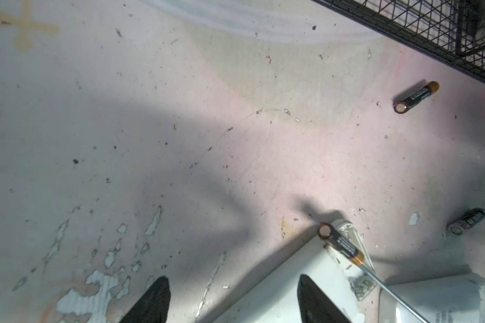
<question>How far off is the copper-ended battery at pixel (x=404, y=105) from whoever took this picture (inches)?</question>
<answer>Looks like 5.9 inches.</answer>
<question>Up or down, and how much, to bring the fingers in line with the copper-ended battery at pixel (x=404, y=105) in the wrist camera picture (inches)?</question>
<answer>Roughly 2.7 inches up.</answer>
<question>Left/right offset of the copper-ended battery at pixel (x=404, y=105) with respect to the end effector (inches)?</question>
<answer>5.6 inches right, more or less.</answer>
